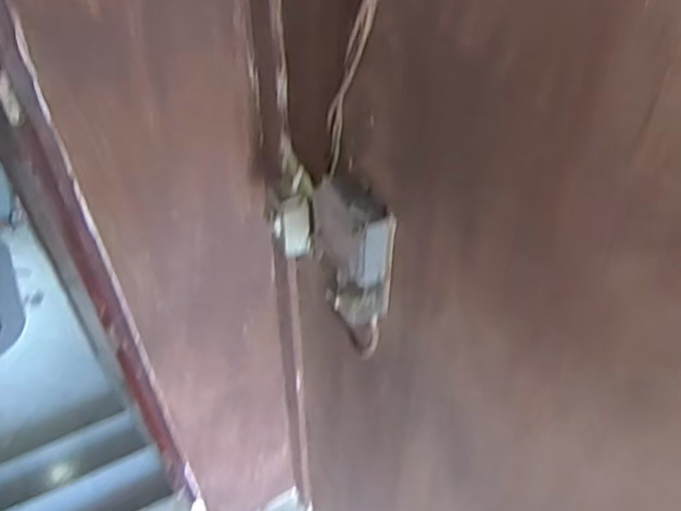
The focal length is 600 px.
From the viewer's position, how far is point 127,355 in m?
1.682

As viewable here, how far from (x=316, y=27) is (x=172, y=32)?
0.312 m

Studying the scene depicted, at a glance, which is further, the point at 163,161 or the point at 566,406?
the point at 163,161

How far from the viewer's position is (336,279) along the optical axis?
976 mm

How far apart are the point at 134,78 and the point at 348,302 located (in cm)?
54.9

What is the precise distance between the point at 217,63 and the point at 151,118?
0.535ft

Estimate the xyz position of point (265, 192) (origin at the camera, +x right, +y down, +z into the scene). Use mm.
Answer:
(-173, -146, 1387)

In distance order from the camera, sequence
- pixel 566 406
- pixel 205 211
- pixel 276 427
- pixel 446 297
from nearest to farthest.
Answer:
pixel 566 406, pixel 446 297, pixel 205 211, pixel 276 427

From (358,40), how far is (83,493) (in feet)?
7.931

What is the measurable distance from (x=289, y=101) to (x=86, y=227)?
52.9 centimetres

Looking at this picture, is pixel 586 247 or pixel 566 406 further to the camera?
pixel 566 406

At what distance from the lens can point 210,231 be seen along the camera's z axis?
1.402m

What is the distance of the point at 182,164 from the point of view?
1255 millimetres

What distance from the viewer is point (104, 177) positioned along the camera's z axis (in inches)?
46.89

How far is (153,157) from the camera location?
1.217m

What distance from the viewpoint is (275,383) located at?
2.039 metres

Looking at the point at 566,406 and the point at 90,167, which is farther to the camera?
the point at 90,167

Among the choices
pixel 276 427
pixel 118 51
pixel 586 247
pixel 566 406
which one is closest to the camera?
pixel 586 247

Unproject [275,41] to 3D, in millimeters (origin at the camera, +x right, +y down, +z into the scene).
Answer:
(-111, -364, 1026)

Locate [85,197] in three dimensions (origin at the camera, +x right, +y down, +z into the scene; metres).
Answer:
(-0.514, -0.118, 1.217)

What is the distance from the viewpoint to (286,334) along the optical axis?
1.774 meters

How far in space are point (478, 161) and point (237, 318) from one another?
47.05 inches

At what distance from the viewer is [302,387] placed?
1.847 m
